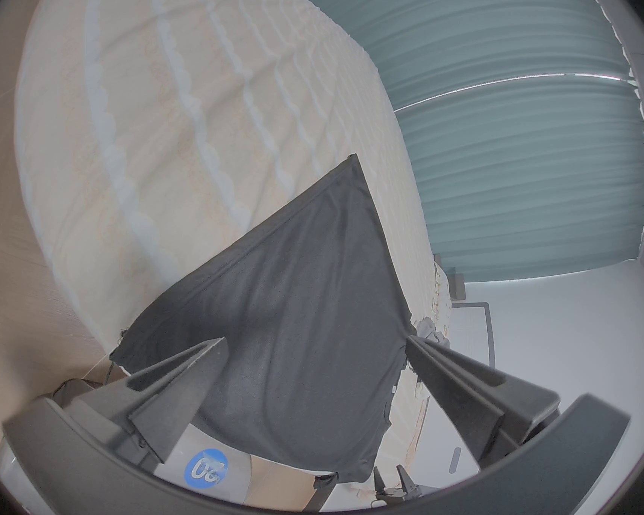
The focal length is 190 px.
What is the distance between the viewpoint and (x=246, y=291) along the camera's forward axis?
162 millimetres

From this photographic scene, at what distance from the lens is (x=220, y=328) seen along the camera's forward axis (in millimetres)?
140

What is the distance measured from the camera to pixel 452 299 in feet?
5.566

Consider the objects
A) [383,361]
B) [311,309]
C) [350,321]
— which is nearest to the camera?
[311,309]

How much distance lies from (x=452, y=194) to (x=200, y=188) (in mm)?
1748

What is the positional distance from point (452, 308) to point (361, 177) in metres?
1.817

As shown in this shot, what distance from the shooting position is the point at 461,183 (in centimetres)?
128.3

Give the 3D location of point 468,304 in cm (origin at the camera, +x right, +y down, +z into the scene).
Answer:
(136.3, 45.3, 155.5)

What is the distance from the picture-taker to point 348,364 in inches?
11.72

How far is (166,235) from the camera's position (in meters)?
0.113

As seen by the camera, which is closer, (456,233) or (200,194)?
(200,194)

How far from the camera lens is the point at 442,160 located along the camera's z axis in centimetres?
125.0

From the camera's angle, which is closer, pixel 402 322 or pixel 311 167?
pixel 311 167

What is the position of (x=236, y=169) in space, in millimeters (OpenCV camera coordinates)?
(-79, -80, 160)

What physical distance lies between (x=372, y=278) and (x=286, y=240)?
0.231 m

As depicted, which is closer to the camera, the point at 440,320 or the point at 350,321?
the point at 350,321

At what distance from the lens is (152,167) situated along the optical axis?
101mm

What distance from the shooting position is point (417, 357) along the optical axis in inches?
3.24

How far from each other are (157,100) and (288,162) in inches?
5.95

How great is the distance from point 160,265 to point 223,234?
0.056 metres

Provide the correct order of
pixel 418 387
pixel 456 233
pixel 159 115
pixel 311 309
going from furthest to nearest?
pixel 456 233, pixel 418 387, pixel 311 309, pixel 159 115

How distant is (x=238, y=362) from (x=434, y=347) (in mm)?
151

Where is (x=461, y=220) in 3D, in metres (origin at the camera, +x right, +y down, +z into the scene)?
(1.199, -0.305, 1.459)
